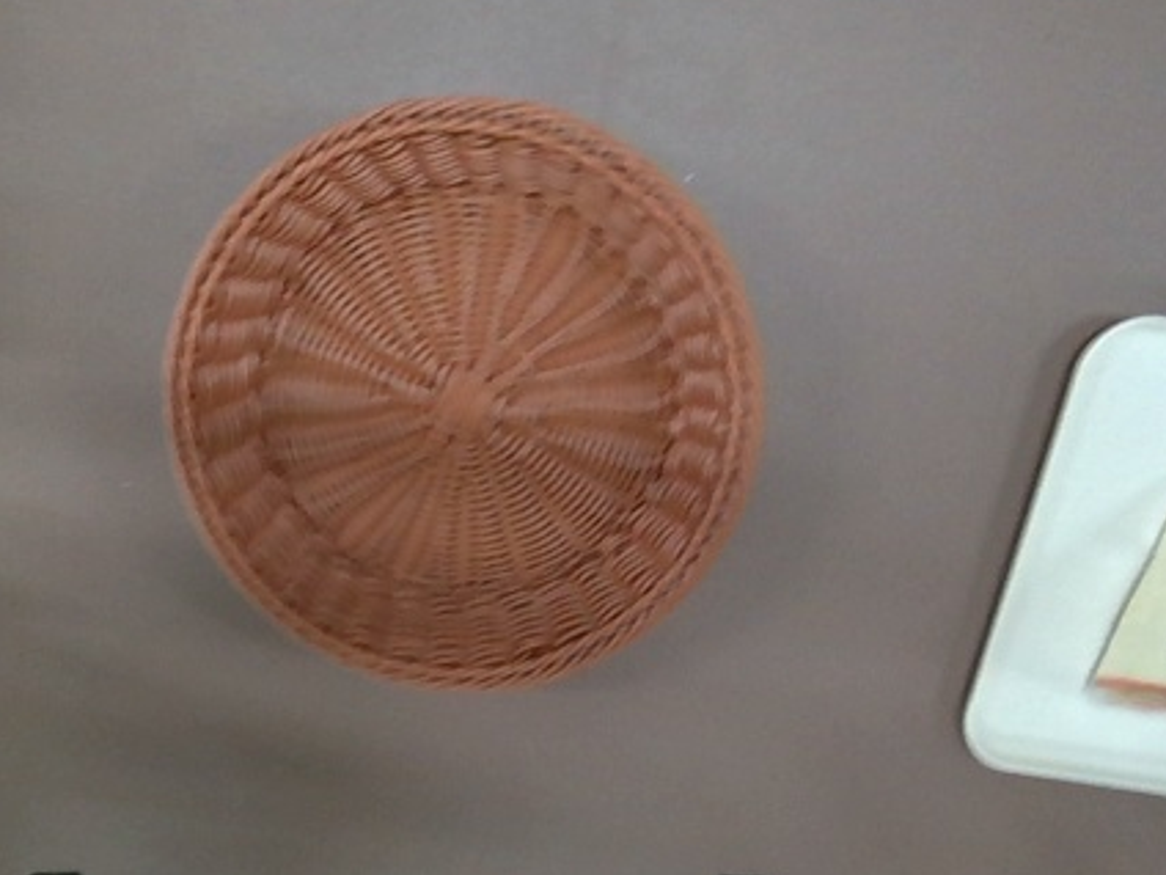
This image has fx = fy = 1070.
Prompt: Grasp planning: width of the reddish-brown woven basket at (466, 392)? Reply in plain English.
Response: The span of the reddish-brown woven basket at (466, 392) from edge to edge is 28.8 cm.

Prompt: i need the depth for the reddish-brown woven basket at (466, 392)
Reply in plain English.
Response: From where the picture was taken, the reddish-brown woven basket at (466, 392) is about 56.7 cm away.

